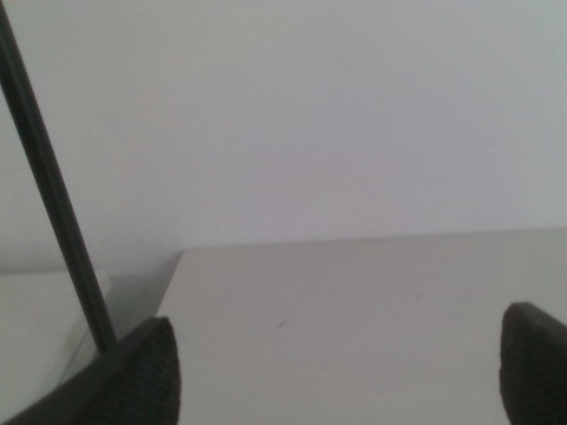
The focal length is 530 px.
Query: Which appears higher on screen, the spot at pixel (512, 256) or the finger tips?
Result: the spot at pixel (512, 256)
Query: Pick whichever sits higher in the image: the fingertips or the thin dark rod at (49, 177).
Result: the thin dark rod at (49, 177)
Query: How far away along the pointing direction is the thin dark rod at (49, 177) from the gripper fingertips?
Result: 29.9 centimetres
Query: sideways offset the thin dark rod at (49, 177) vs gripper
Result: 21.8 centimetres left
